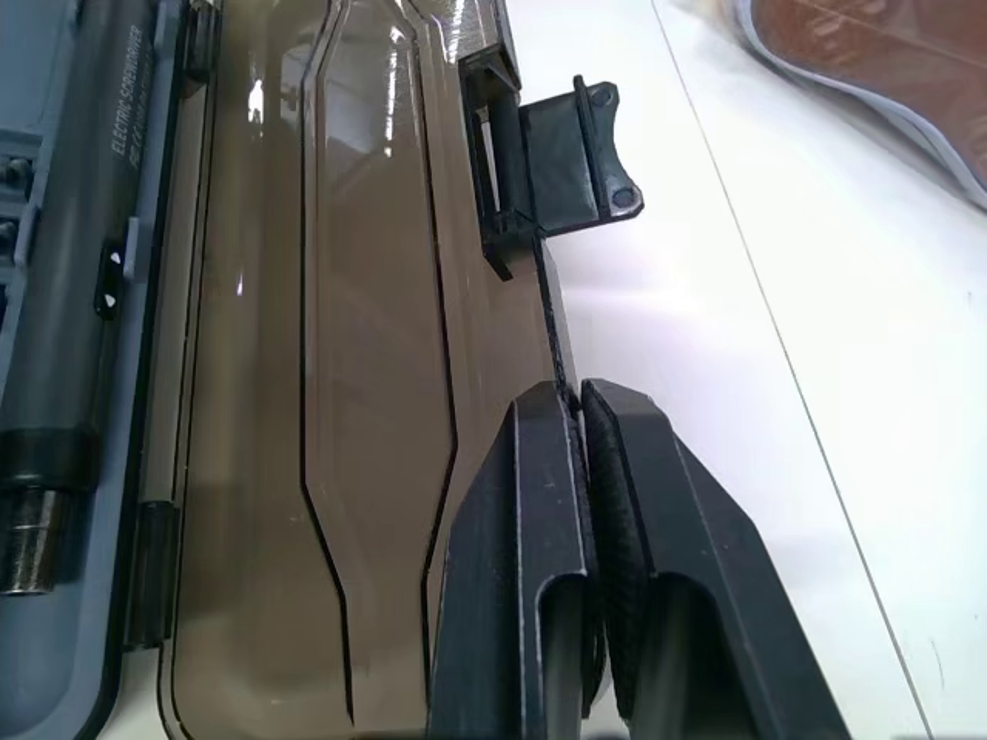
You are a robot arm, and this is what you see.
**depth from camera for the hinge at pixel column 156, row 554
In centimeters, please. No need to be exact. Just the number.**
13

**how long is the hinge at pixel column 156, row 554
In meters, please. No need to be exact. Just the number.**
0.03

